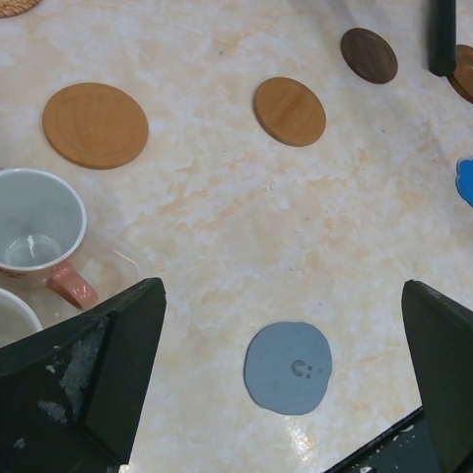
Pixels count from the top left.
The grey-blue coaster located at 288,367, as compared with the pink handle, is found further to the right in the image.
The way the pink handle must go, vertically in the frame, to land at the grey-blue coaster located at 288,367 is down.
